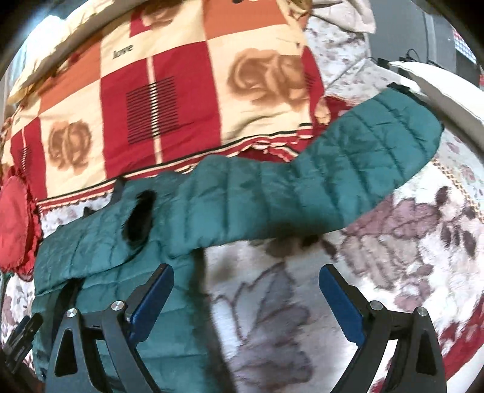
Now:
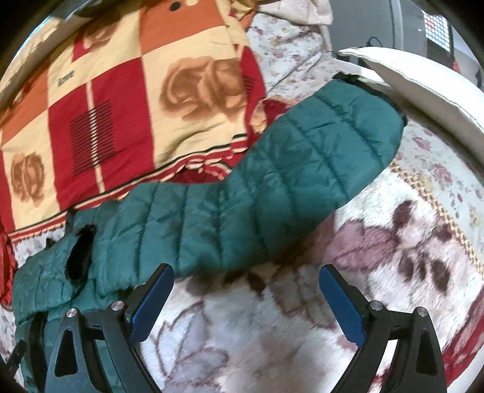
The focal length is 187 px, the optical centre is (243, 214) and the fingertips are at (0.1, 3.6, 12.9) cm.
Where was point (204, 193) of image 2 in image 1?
[276, 170]
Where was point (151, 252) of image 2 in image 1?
[239, 211]
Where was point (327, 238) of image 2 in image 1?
[386, 213]
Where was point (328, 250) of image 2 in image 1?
[387, 222]
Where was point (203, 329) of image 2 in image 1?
[284, 287]
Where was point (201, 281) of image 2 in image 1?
[279, 244]
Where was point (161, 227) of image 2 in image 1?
[246, 191]
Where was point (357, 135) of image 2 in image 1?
[410, 133]
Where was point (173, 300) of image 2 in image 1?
[253, 262]
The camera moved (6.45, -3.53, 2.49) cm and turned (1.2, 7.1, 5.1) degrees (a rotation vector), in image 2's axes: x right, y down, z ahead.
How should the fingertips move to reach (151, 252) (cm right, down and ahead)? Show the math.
In image 1: (239, 211)
Lens distortion: too large to triangulate
Depth ≈ 16.3 cm
Right of the camera ≈ -9.0 cm
Down from the camera ≈ 3.7 cm
Offset = (right, down, depth) - fingertips = (-9.0, 3.7, 16.3) - (0.1, 3.6, 12.9) = (-9.1, 0.1, 3.4) cm
Is that point where the fingertips would close? no
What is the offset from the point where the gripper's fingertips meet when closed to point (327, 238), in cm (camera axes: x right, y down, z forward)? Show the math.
In image 1: (386, 213)
Lens distortion: too large to triangulate
Depth ≈ 17.0 cm
Right of the camera ≈ 8.2 cm
Down from the camera ≈ 2.4 cm
Offset = (right, down, depth) - fingertips = (8.2, 2.4, 17.0) - (0.1, 3.6, 12.9) = (8.1, -1.2, 4.1) cm
Is that point where the fingertips would close? no
